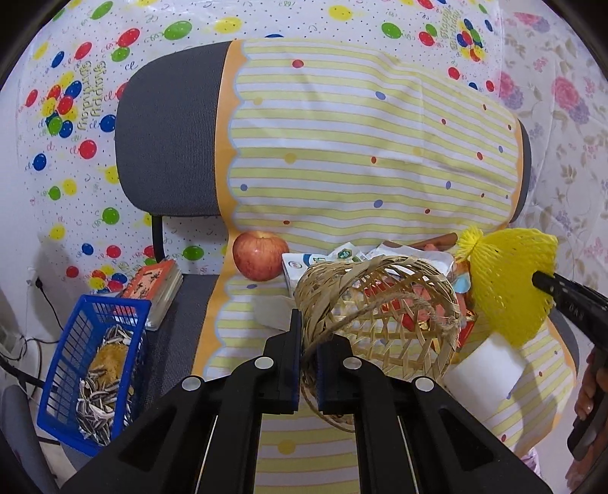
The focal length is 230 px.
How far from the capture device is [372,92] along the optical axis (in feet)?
0.81

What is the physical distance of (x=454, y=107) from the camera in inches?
10.76

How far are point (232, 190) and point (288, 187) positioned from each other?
0.08 meters

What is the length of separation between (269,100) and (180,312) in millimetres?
297

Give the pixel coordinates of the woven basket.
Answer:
[380, 315]

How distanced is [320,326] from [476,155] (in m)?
0.41

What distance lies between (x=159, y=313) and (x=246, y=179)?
20.8cm

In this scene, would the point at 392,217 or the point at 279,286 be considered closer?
the point at 279,286

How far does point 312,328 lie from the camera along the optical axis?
0.337ft

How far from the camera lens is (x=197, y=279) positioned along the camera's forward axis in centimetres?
32.8

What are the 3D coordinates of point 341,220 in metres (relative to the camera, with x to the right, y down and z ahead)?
(0.051, -0.056, 0.334)

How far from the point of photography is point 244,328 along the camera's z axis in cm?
25.9

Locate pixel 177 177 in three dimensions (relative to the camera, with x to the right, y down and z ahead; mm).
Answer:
(-180, -114, 279)

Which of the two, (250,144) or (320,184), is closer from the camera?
(250,144)

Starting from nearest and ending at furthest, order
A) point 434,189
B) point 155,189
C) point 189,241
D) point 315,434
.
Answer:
point 315,434 → point 155,189 → point 434,189 → point 189,241

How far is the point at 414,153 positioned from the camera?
290 mm

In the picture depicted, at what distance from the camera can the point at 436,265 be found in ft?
0.93

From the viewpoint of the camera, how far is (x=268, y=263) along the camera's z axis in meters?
0.31
